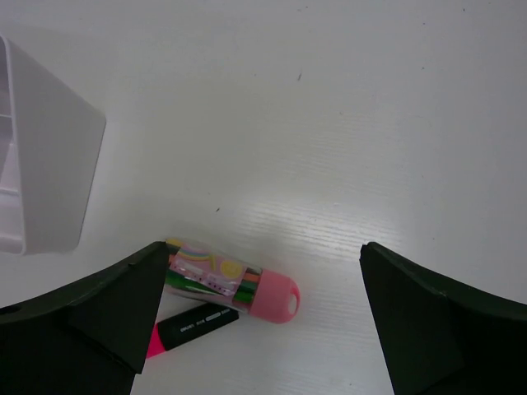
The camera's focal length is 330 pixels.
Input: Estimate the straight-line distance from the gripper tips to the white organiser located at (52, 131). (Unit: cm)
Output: roughly 21.2 cm
